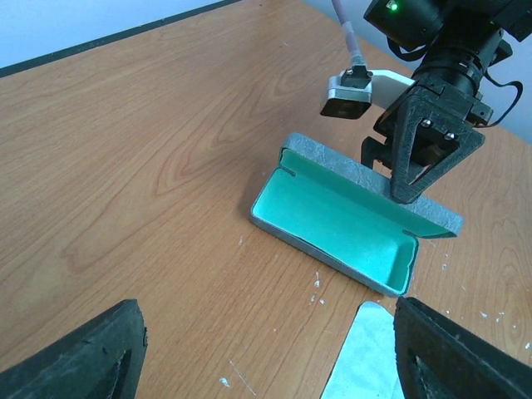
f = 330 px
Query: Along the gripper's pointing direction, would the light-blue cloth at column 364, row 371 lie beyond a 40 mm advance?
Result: Yes.
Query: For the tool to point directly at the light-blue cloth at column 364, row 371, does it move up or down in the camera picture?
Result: Down.
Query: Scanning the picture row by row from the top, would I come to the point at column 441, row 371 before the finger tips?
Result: No.
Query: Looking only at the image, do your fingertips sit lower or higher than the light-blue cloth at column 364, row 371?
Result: Higher.
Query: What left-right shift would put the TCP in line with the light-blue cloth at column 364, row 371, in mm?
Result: Right: 79 mm.
